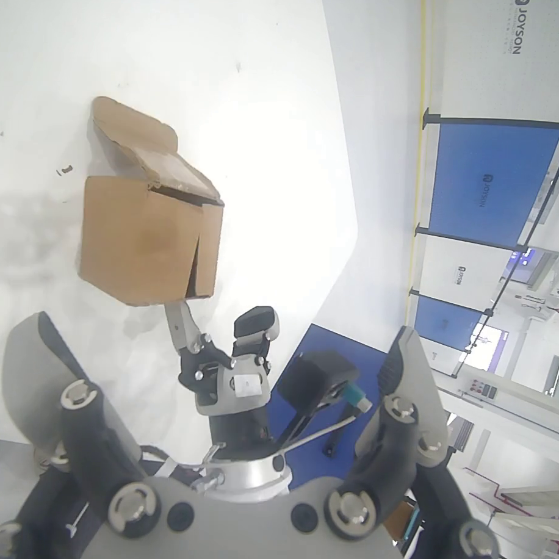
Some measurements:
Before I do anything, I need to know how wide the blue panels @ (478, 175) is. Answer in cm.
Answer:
91.9 cm
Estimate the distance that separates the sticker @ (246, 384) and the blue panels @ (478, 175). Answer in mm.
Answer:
3598 mm
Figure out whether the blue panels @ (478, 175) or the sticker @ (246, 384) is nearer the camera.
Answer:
The sticker
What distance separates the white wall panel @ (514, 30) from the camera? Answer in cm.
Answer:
173.4 cm
